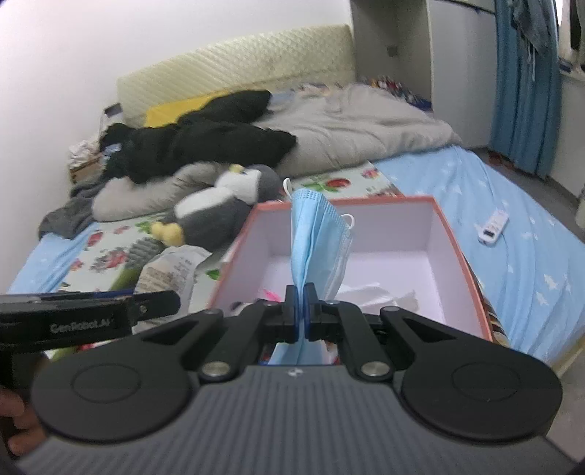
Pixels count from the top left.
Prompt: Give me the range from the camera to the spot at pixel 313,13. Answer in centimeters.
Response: I'd say 156.6 centimeters.

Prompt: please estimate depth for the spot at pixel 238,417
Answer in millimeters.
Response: It's roughly 44 millimeters from the lens.

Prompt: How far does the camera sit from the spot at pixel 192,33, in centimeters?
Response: 151.8 centimeters from the camera.

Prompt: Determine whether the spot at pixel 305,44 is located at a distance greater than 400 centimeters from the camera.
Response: nope

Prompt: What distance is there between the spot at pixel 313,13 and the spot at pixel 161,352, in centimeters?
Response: Somewhere around 222.7 centimeters.

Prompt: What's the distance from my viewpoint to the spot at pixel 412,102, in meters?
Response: It's about 1.654 meters away.

